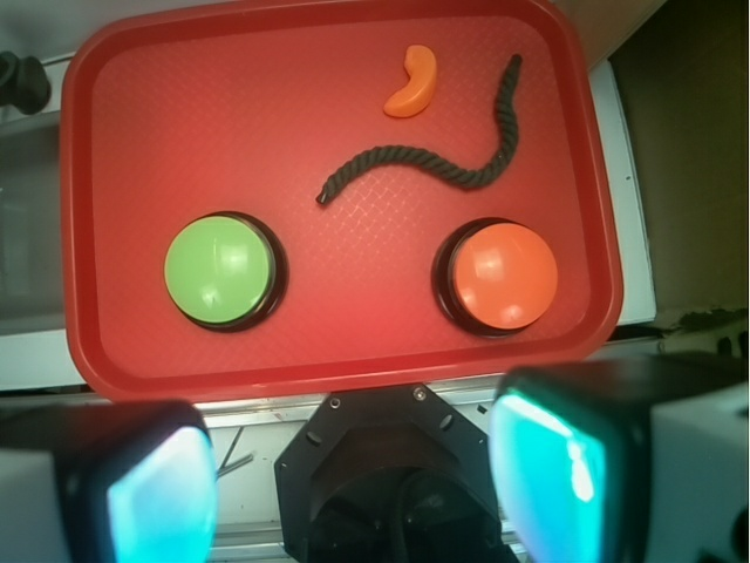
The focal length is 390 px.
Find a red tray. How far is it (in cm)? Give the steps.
Pixel: (118, 340)
Edge pixels: (63, 215), (603, 167)
Apparent size = sqrt((603 - 63)^2 + (215 - 167)^2) = 542 px
True size ≈ 43.4 cm
Depth = focal length * true size / apparent size = 390 * 43.4 / 542 = 31.2 cm
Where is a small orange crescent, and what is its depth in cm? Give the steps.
Pixel: (423, 82)
Edge pixels: (402, 117), (429, 48)
Apparent size = sqrt((429 - 402)^2 + (117 - 48)^2) = 74 px
True size ≈ 6.0 cm
Depth = focal length * true size / apparent size = 390 * 6.0 / 74 = 31.6 cm
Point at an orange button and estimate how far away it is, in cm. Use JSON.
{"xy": [503, 273], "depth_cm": 26.2}
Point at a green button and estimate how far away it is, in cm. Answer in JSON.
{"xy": [220, 270], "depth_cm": 26.8}
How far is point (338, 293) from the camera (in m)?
0.30
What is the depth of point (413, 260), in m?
0.30
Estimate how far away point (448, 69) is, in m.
0.31
